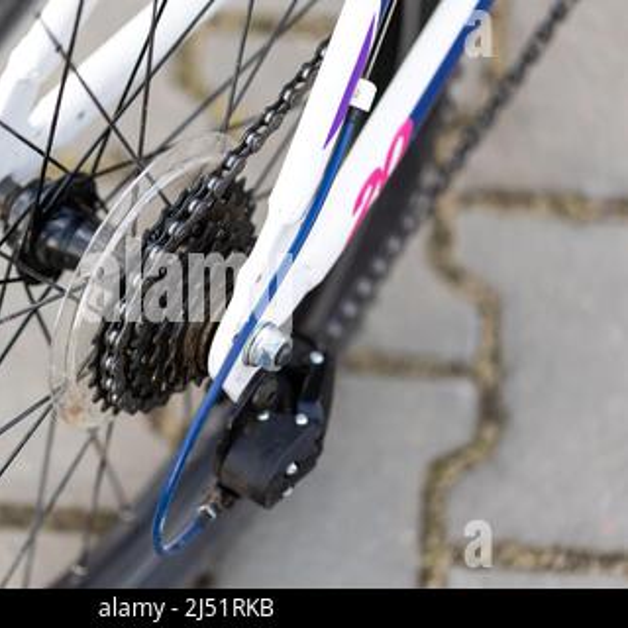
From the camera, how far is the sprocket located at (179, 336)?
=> About 130 cm.
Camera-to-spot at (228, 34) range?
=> About 175 cm.
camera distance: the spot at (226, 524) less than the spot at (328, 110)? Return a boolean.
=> False
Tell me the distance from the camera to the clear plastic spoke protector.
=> About 127 cm.
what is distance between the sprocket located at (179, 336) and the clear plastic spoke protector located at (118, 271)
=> About 6 cm.
